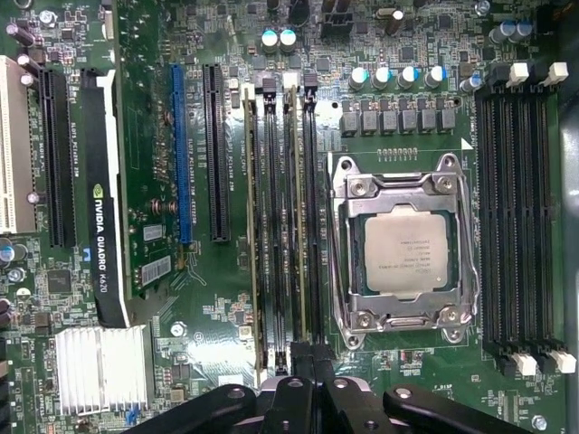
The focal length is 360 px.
<question>Can you estimate how wide the processor actually is (cm)?</question>
<answer>4.4</answer>
<question>The black graphics card vs the processor, which is nearer the lens?</question>
<answer>black graphics card</answer>
